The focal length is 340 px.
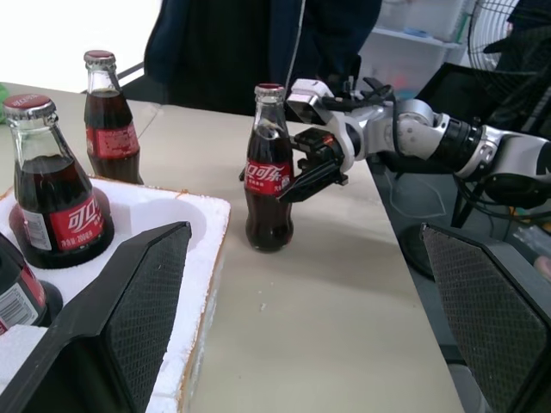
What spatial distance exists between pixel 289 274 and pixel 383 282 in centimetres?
10.7

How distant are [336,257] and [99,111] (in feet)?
0.992

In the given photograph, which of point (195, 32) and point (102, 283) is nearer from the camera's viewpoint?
point (102, 283)

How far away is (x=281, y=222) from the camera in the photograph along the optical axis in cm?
36.7

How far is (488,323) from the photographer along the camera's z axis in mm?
72

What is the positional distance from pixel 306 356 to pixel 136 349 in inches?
10.16

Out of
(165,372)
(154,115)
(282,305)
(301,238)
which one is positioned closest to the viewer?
(165,372)

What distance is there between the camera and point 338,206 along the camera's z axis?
0.486 meters

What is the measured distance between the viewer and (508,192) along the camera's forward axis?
0.370 metres

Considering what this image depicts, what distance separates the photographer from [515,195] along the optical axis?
0.367 m

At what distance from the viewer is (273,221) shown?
1.196 ft

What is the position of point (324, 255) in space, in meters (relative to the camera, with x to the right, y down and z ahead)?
(0.060, 0.058, 0.400)

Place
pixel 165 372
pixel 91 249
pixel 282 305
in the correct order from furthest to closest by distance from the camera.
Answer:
pixel 282 305
pixel 91 249
pixel 165 372

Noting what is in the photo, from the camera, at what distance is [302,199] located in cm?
35.8

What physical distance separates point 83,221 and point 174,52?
0.630 m

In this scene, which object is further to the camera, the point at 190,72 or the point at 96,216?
the point at 190,72

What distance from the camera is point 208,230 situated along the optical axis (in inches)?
10.55

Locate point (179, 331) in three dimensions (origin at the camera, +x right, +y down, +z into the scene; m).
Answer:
(-0.055, 0.074, 0.200)

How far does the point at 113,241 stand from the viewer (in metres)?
0.278

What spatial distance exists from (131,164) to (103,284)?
0.359m

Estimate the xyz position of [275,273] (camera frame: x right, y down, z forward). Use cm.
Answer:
(0.2, 7.2, 37.0)

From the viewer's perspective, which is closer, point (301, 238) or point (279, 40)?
point (301, 238)
